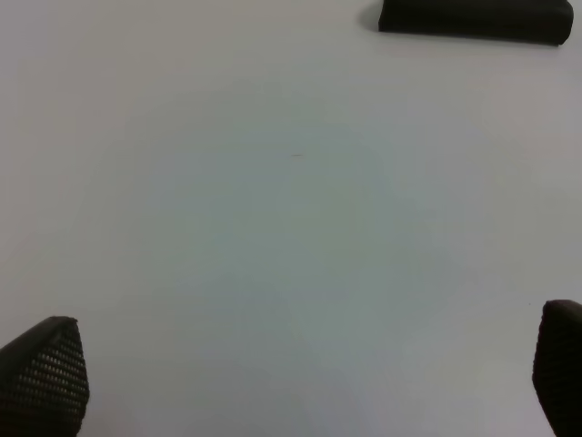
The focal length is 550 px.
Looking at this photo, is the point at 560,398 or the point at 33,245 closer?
the point at 560,398

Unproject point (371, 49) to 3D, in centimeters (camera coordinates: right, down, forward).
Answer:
(7.3, -16.0, 52.4)

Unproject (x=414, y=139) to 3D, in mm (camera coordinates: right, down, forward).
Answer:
(101, -67, 466)

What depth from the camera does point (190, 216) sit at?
1.377ft

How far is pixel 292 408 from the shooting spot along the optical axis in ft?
1.133

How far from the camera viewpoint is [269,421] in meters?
0.341

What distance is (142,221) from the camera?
41.6 centimetres

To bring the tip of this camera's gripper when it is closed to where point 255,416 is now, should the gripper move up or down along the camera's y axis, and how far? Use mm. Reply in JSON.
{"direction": "down", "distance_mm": 93}

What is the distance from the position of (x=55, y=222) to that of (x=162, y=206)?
77mm

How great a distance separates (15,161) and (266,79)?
21.9cm

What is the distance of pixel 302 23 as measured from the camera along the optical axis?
21.34 inches

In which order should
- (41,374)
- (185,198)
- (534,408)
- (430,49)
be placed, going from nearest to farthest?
1. (41,374)
2. (534,408)
3. (185,198)
4. (430,49)

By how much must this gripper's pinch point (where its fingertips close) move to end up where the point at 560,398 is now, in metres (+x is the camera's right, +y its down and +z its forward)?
(0.049, 0.008, -0.009)

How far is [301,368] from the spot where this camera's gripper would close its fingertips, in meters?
0.248

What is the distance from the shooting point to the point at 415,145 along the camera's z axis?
0.463 metres

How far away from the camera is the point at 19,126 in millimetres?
463

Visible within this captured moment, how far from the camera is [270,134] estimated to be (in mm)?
466

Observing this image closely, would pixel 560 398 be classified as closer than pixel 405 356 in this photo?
Yes

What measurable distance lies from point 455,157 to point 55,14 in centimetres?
39.9

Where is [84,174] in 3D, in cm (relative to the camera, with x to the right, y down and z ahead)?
(-16.4, -3.6, 43.8)

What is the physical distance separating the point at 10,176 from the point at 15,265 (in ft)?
0.267

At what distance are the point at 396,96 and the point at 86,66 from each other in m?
0.278

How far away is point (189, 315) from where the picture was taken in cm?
37.6

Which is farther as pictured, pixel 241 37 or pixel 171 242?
pixel 241 37

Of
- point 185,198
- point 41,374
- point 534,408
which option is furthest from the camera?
point 185,198

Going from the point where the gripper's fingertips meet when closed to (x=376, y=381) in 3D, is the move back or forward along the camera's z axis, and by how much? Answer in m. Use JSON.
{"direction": "forward", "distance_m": 0.236}

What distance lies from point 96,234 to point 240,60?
21.1cm
